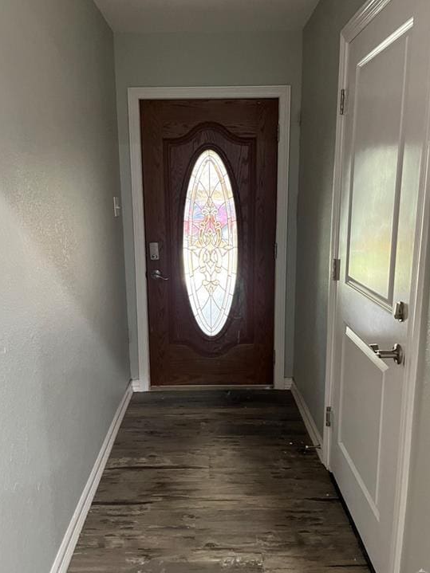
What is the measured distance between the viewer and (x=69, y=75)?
6.07 ft

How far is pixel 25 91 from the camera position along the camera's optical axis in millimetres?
1391

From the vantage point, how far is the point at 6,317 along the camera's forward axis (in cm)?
125

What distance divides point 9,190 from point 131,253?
1692 millimetres

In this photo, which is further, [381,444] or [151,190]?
[151,190]

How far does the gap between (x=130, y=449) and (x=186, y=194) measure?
1.65 m

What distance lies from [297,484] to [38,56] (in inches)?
86.6

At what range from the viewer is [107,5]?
7.46 feet

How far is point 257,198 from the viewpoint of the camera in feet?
9.48

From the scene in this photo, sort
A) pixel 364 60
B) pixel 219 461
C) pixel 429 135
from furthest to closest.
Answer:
pixel 219 461 → pixel 364 60 → pixel 429 135

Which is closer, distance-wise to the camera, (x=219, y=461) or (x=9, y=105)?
(x=9, y=105)

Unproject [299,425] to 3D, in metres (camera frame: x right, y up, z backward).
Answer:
(0.53, -0.88, -2.68)

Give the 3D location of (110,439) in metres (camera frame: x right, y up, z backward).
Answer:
(-0.61, -0.89, -2.47)

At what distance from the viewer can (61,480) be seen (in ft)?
5.56

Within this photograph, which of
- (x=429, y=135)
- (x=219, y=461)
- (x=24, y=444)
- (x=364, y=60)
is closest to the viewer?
(x=429, y=135)

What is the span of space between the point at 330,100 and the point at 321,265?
2.76ft

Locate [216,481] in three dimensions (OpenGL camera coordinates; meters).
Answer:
(0.01, -1.00, -2.18)

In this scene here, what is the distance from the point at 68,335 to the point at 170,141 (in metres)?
1.60

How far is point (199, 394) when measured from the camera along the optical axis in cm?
310

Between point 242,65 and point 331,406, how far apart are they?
2.14 m

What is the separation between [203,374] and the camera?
318 centimetres

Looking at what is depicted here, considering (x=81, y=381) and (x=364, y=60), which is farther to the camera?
(x=81, y=381)

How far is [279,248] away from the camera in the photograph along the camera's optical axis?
294 cm
